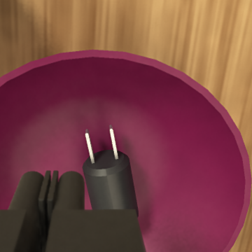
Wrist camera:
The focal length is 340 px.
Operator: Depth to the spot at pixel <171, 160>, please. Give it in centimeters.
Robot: 20.0 centimeters
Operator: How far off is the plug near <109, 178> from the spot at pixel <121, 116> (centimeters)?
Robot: 3.6 centimeters
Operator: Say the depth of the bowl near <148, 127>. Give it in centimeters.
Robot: 19.3 centimeters
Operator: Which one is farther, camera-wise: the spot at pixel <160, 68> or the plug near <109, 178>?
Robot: the plug near <109, 178>
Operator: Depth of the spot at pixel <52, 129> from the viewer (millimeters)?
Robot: 188 millimeters
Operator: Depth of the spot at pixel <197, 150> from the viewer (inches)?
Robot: 7.4 inches
